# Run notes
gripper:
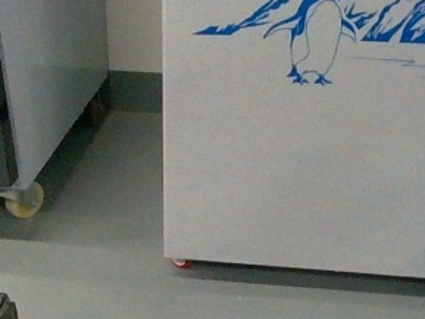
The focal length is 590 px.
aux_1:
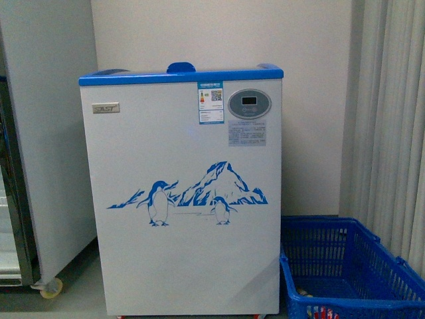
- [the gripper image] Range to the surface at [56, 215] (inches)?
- 40.0 inches.
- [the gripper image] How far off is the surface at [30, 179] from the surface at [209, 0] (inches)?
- 15.8 inches.
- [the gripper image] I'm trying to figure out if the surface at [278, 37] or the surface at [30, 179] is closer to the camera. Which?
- The surface at [278, 37].
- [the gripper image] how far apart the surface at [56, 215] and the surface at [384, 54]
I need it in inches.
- 24.4 inches.
